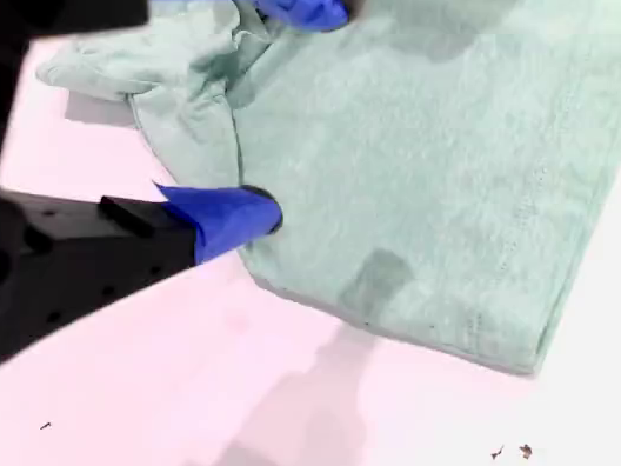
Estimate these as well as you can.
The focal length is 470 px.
What's the distance to the surface at (x=449, y=392) from the camera position? Answer: The camera sees the surface at (x=449, y=392) at a depth of 125mm.
Can you measure the surface at (x=592, y=319) to the surface at (x=414, y=424)? Answer: The 3D distance between the surface at (x=592, y=319) and the surface at (x=414, y=424) comes to 53mm.
please estimate depth for the surface at (x=592, y=319) Answer: As far as I can tell, the surface at (x=592, y=319) is 115mm from the camera.
Could you estimate how far the surface at (x=442, y=420) is from the camera? Answer: In this image, the depth of the surface at (x=442, y=420) is roughly 123mm.
Calculate the distance from the surface at (x=476, y=446) to the surface at (x=493, y=444). Answer: A string stretched from the surface at (x=476, y=446) to the surface at (x=493, y=444) would measure 4mm.
Let me know the depth of the surface at (x=566, y=444). Answer: The camera sees the surface at (x=566, y=444) at a depth of 107mm.
Quick sanity check: the surface at (x=476, y=446) more than 57mm out from the camera? Answer: Yes.
